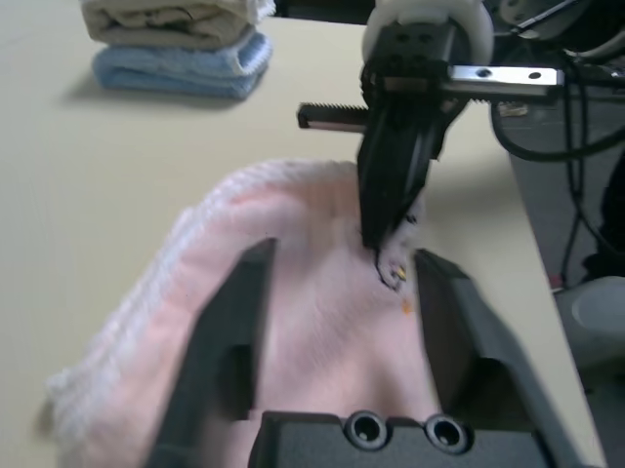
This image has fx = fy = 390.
closer to camera: point 170,340 or point 416,180?
[A] point 416,180 [B] point 170,340
B
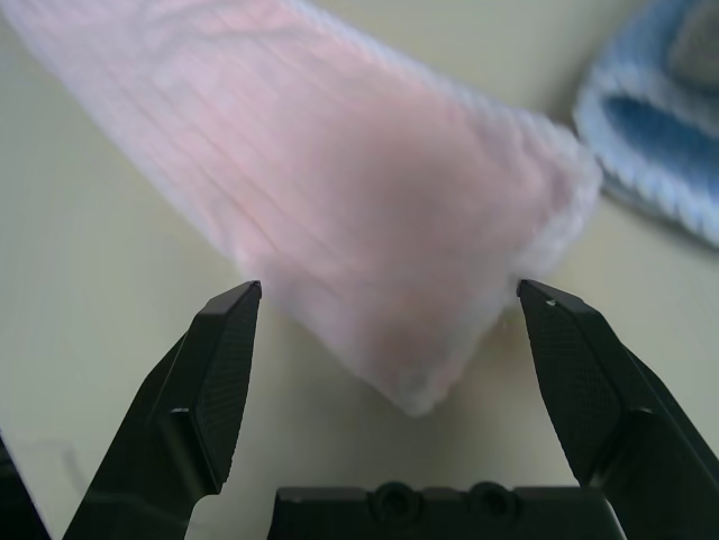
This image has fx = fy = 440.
closer to camera: point 492,46 or point 519,215?
[A] point 519,215 [B] point 492,46
A
